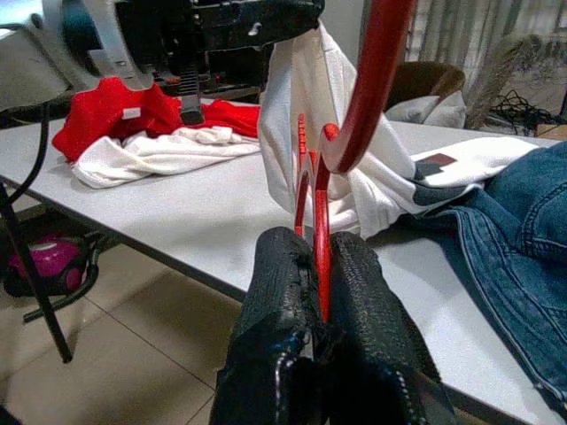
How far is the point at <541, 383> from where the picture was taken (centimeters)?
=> Approx. 21.3 cm
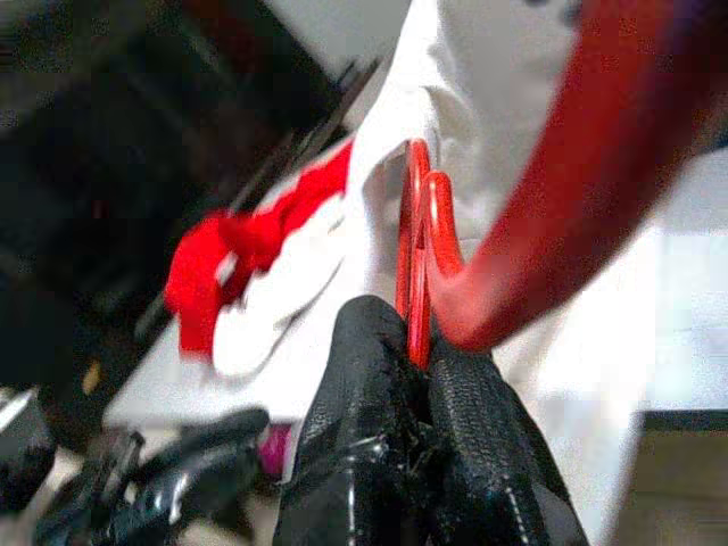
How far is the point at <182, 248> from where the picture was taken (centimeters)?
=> Approx. 60.4 cm
